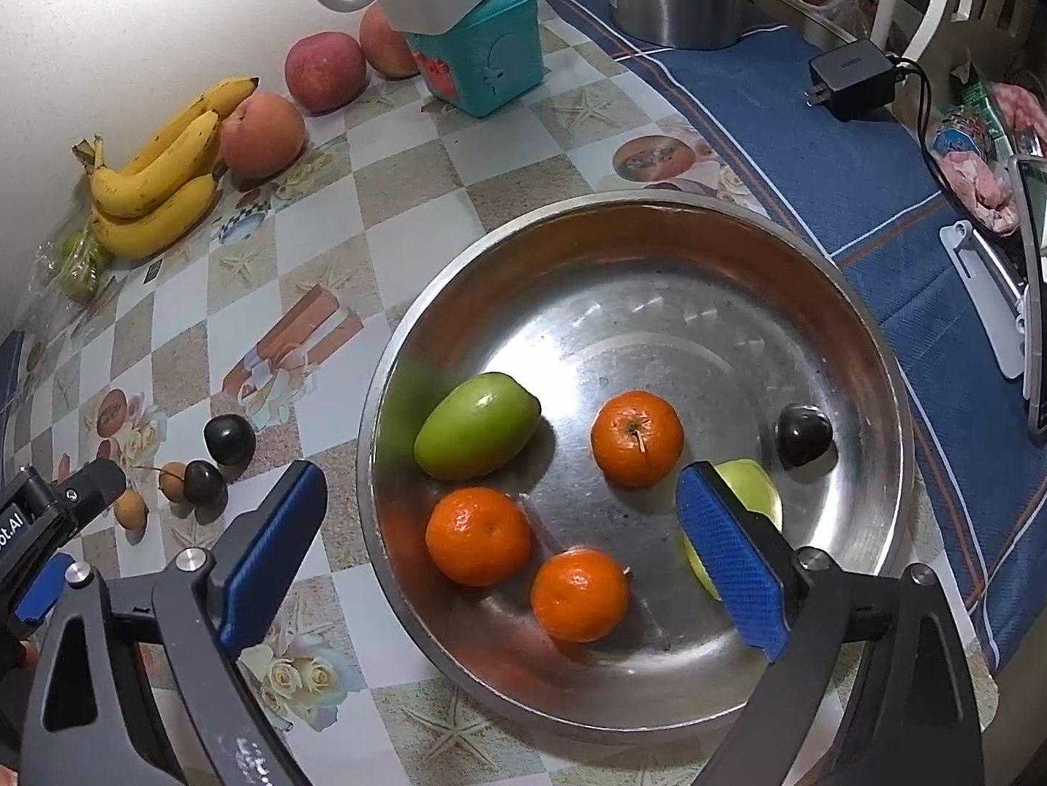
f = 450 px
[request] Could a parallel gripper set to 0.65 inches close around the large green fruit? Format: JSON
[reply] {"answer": false}
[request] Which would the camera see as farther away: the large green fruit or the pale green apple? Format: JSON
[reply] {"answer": "large green fruit"}
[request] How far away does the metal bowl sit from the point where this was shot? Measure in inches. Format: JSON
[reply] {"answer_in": 5.8}
